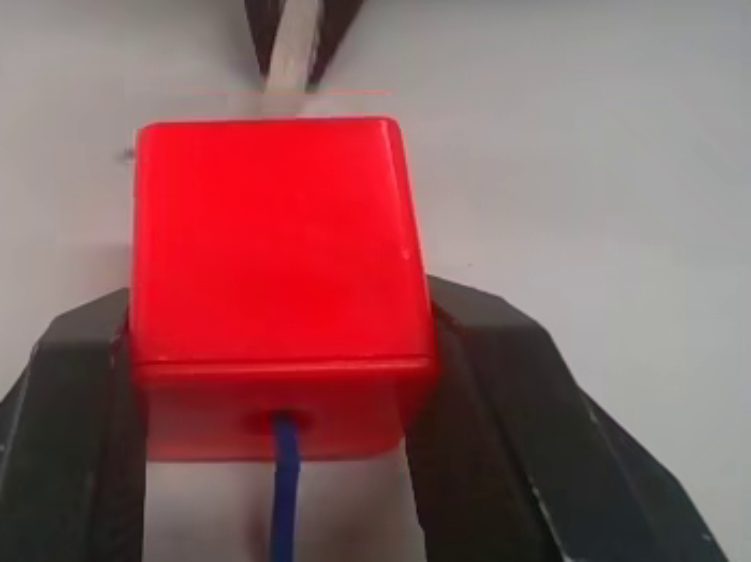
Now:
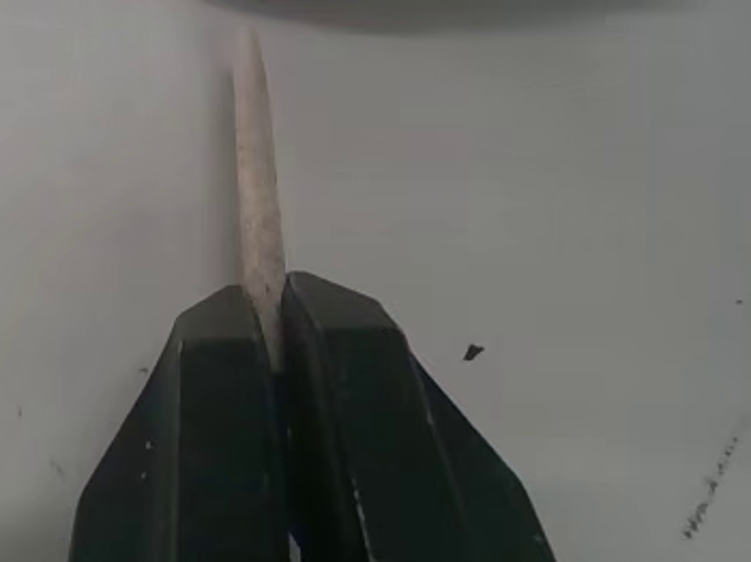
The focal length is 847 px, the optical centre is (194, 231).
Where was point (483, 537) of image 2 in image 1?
on the gripper
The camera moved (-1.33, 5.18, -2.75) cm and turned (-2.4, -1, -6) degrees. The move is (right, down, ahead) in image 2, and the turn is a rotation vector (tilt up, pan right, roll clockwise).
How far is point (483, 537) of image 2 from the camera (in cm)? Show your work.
In image 1: it moves with the camera, so can't triangulate
Estimated depth ≈ 6.1 cm
